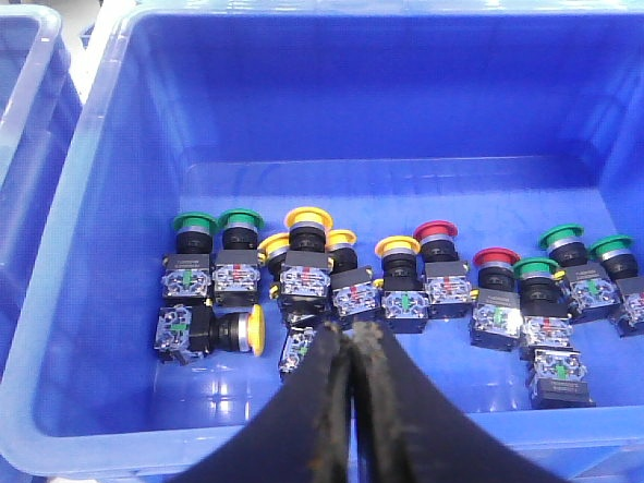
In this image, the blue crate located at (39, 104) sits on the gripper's left.
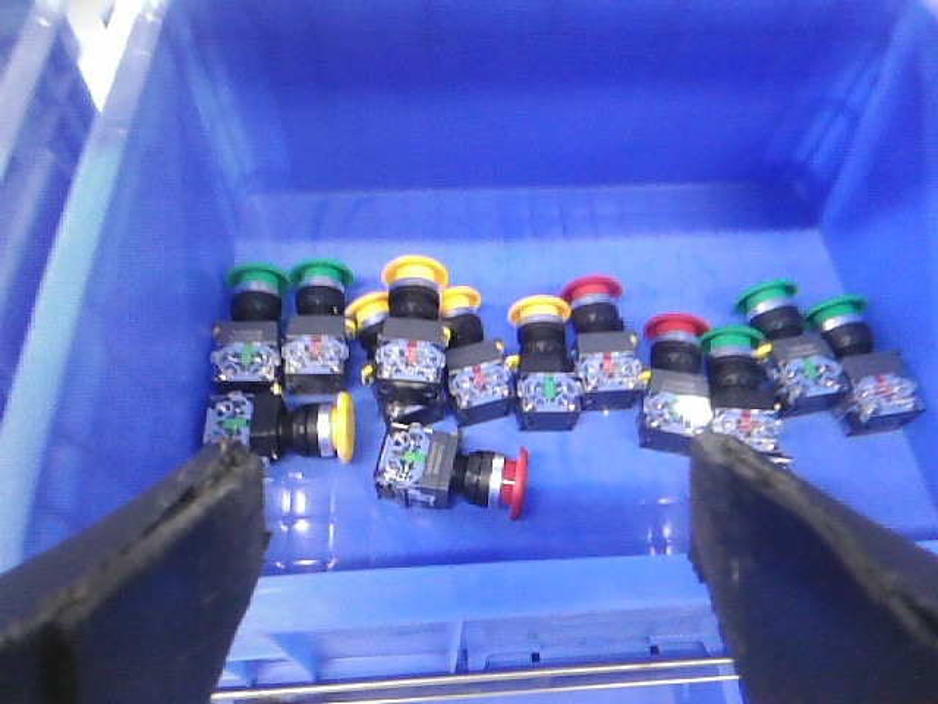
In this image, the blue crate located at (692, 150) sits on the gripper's right.
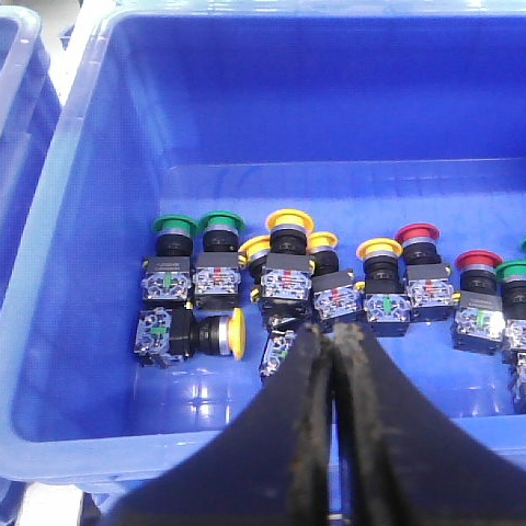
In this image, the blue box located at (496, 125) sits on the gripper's right.
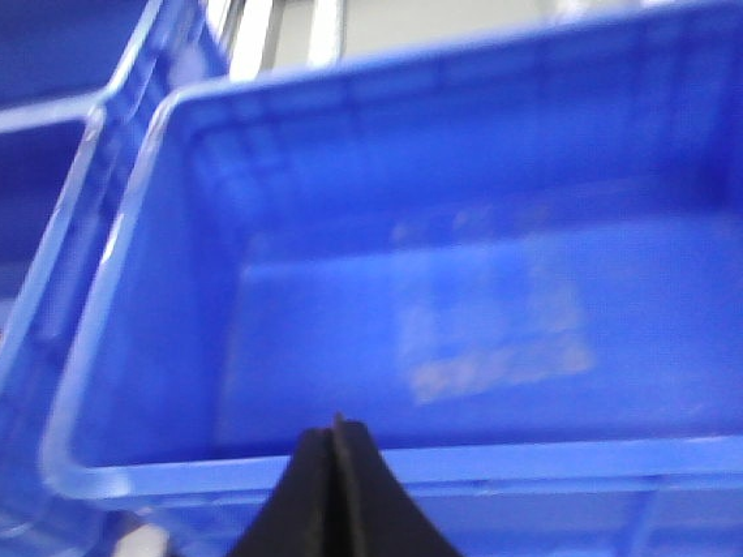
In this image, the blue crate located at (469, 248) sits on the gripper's right.
